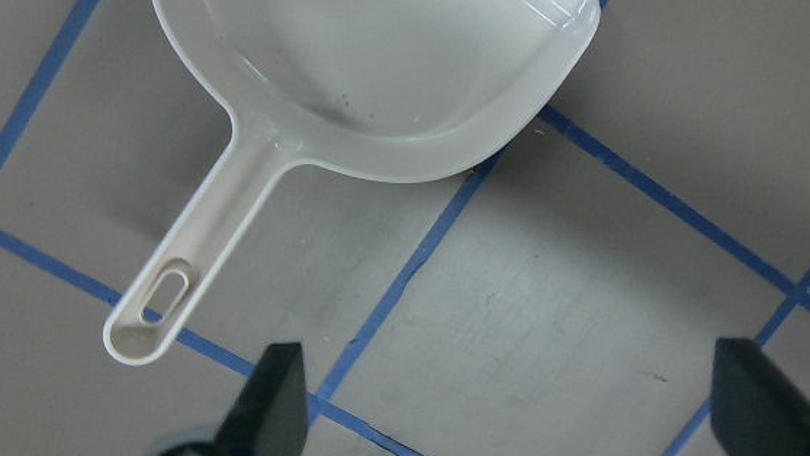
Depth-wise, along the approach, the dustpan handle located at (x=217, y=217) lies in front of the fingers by 18.3 centimeters.
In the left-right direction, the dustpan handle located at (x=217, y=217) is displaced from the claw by 13.8 centimeters to the left.
